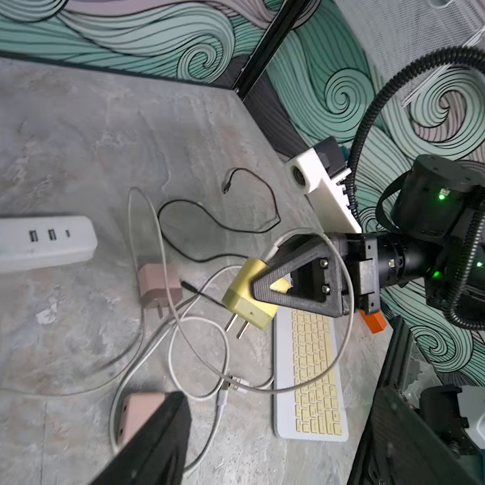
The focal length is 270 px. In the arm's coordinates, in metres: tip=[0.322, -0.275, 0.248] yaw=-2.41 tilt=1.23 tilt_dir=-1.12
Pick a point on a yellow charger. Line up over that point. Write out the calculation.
Yellow charger: at (250, 304)
Going straight down, the gripper lands at: (115, 446)
Gap right in the image ≈ 0.039 m
Gap up in the image ≈ 0.084 m
Image right, in the arm's axes = (cos(yaw), sin(yaw)) = (cos(-2.41), sin(-2.41)) = (-0.744, -0.668)
Image up, in the arm's axes = (-sin(yaw), cos(yaw)) = (0.668, -0.744)
Move = gap right × image right + gap up × image up = 0.039 × (-0.744, -0.668) + 0.084 × (0.668, -0.744) = (0.027, -0.089) m
New position = tip + move = (0.322, -0.275) + (0.027, -0.089) = (0.349, -0.364) m
Length of the move = √(0.027² + (-0.089)²) = 0.093 m
Lined up to begin with (within 0.02 m)? 0.093 ≥ 0.02, so no
